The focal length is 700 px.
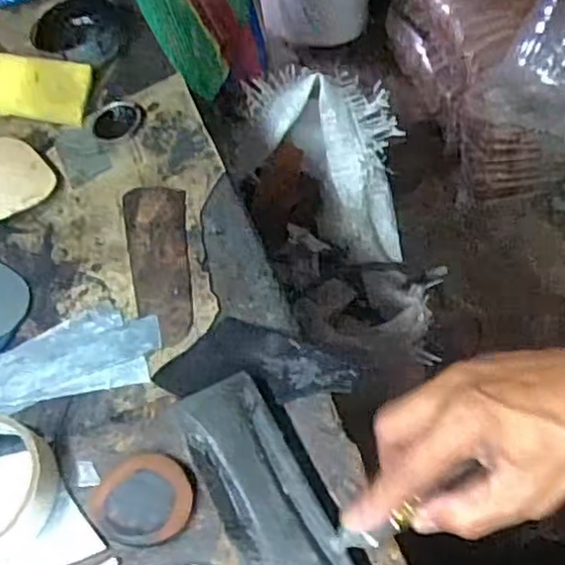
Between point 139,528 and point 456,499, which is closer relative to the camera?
point 456,499

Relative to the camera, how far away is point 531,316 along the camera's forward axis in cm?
143.0

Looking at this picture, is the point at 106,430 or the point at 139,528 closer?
the point at 139,528

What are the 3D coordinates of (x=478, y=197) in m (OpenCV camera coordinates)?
(0.415, -0.180, 1.472)

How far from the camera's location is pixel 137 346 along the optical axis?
46.7 cm

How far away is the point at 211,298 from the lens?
47.7 centimetres

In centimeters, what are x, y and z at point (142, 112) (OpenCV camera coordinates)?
(-11.5, -14.0, 58.4)

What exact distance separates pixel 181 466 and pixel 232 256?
155mm

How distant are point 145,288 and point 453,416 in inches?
10.04

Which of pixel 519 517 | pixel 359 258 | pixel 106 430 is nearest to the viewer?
pixel 519 517

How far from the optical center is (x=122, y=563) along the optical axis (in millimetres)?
376

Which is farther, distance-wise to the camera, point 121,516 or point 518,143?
point 518,143

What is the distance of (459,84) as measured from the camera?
150.7 centimetres

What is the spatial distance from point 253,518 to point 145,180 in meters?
0.290

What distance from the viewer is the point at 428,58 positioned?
5.255 ft

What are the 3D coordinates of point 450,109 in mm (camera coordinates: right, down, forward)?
(370, -381, 1536)

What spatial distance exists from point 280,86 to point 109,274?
12.45 inches

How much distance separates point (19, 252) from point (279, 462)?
0.274 metres

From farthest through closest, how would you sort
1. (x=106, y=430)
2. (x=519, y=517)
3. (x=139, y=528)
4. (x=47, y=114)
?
(x=47, y=114), (x=106, y=430), (x=139, y=528), (x=519, y=517)

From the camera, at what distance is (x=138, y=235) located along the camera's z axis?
515 millimetres

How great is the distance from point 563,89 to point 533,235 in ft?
1.023

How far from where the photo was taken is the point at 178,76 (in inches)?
22.92

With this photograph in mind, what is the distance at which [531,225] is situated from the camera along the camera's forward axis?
4.843 ft
